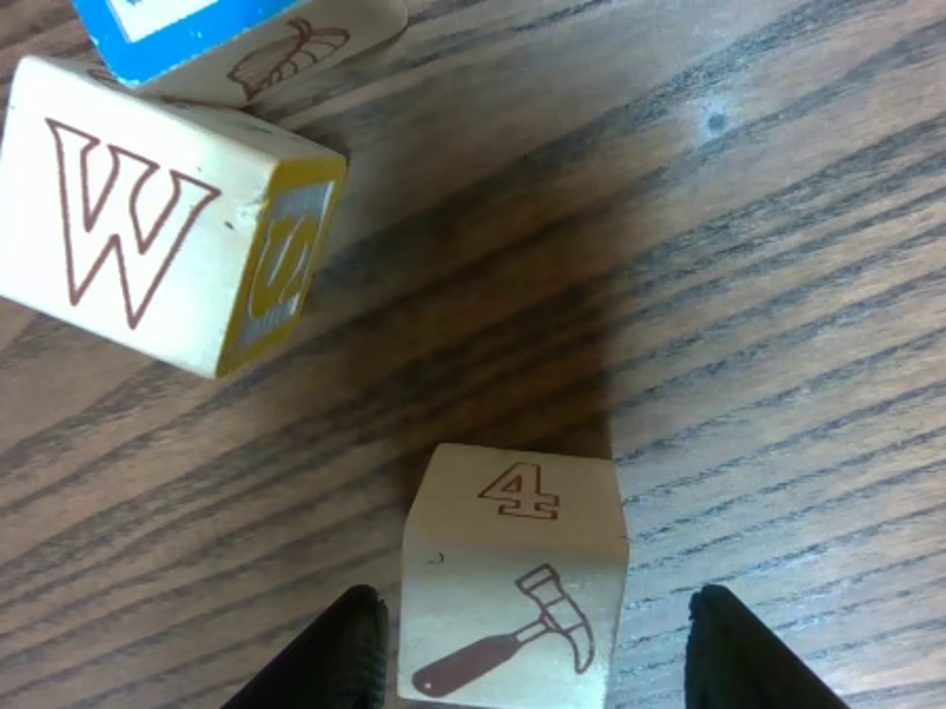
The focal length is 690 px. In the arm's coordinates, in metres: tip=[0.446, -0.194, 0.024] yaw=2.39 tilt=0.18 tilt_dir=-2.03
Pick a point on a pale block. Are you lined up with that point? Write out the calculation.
Pale block: pixel (512, 581)
Going straight down, the gripper lands at: (519, 623)
Gap right in the image ≈ 0.000 m
Gap up in the image ≈ 0.009 m
Image right, in the arm's axes = (cos(yaw), sin(yaw)) = (cos(2.39), sin(2.39)) = (-0.731, 0.683)
Image up, in the arm's axes = (-sin(yaw), cos(yaw)) = (-0.683, -0.731)
Move = gap right · image right + gap up · image up = 0.000 · (-0.731, 0.683) + 0.009 · (-0.683, -0.731) = (-0.006, -0.007) m
Goal = tip + move = (0.446, -0.194) + (-0.006, -0.007) = (0.440, -0.201) m
Length of the move = √((-0.006)² + (-0.007)²) = 0.009 m
Lined up (within 0.02 m)? 0.009 < 0.02, so yes
